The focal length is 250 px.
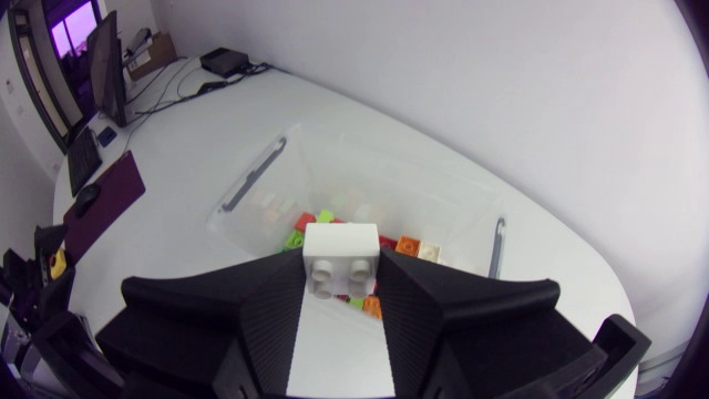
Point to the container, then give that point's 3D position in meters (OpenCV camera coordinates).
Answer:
[257,172], at (-0.100, -0.017, 0.279)

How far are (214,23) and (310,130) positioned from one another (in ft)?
3.470

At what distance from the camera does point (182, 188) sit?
47.2cm

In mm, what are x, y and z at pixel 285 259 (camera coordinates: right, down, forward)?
(-19, 24, 78)

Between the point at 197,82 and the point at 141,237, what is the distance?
2.169 ft

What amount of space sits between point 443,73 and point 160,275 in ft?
2.201

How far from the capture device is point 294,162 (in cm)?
33.3

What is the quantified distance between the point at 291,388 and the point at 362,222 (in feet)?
0.907

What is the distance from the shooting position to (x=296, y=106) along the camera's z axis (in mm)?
644

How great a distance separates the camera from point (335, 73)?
65.3 cm

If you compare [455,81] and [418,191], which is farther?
[455,81]

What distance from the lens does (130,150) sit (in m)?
0.563

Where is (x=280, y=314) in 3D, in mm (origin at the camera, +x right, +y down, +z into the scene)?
(-19, 38, 66)

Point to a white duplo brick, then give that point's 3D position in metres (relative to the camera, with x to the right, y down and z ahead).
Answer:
(340, 248), at (-0.001, 0.024, 0.097)

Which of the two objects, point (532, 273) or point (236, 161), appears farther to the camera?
point (236, 161)

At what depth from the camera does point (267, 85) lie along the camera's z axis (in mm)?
727

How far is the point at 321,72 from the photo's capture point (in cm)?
68.5

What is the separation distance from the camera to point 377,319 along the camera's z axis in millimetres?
169
